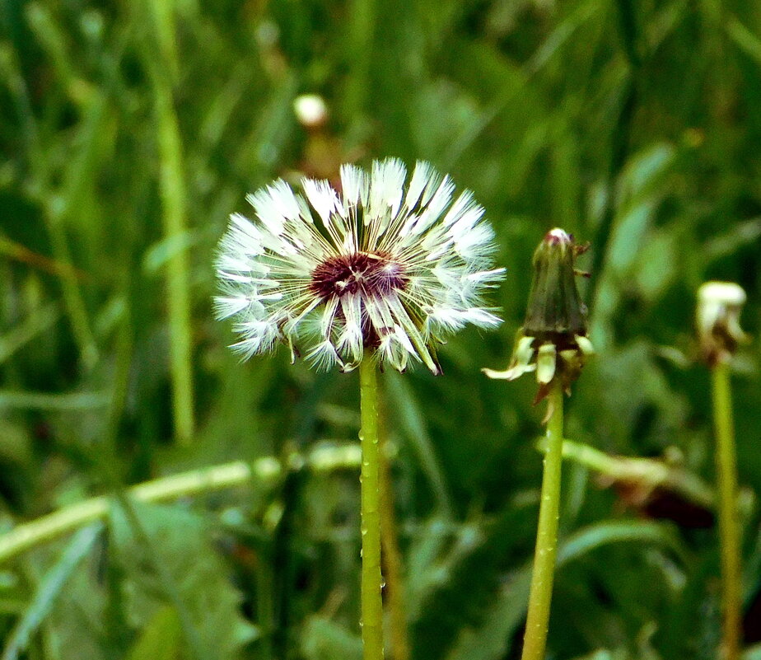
the white dandelion puff at column 358, row 268 estimated length (inches):
1.6
length estimate for the closed dandelion bud at column 553, row 319 (inches):
1.0
measured depth of the white dandelion puff at column 358, row 268 (inches):
8.7
